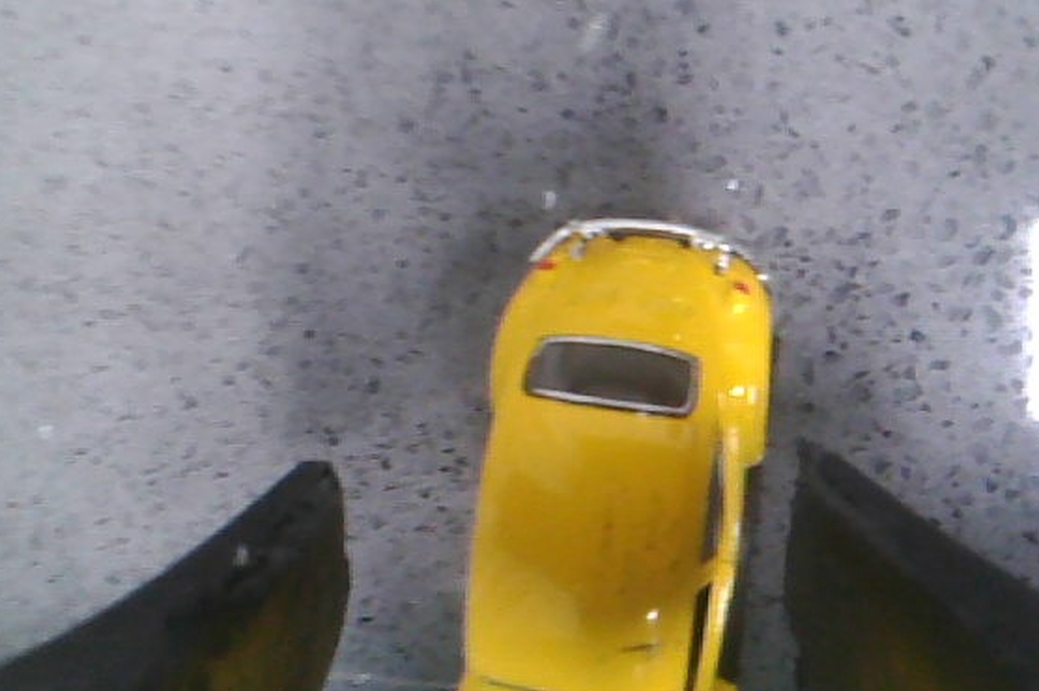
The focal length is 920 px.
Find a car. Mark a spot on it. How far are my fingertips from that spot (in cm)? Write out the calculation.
Where the fingertips would meet: pixel (554, 567), depth ≈ 11.6 cm
Car: pixel (634, 342), depth ≈ 13.6 cm
Ahead = object depth - fingertip depth = 13.6 - 11.6 = 2.0 cm
Right of the fingertips ≈ 1.2 cm
Down from the fingertips ≈ -2.8 cm
Distance = √(ahead² + right² + down²) = √(2.0² + 1.2² + (-2.8)²) = 3.6 cm
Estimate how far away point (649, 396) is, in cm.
13.3
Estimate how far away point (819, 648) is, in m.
0.101
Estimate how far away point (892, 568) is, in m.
0.088
